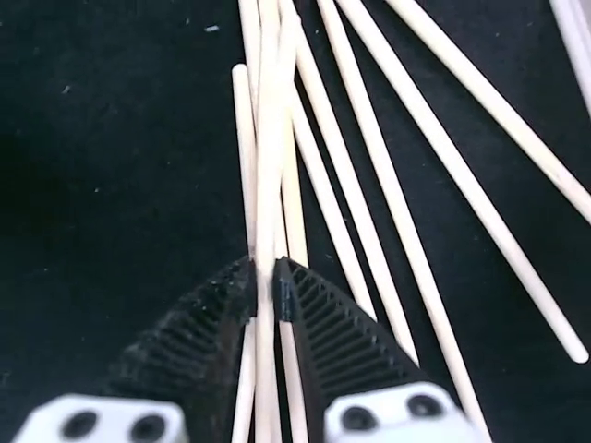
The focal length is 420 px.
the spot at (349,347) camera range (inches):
3.7
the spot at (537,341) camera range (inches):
6.2
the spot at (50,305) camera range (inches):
5.7
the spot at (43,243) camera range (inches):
5.5
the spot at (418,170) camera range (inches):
5.7
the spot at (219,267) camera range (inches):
5.8
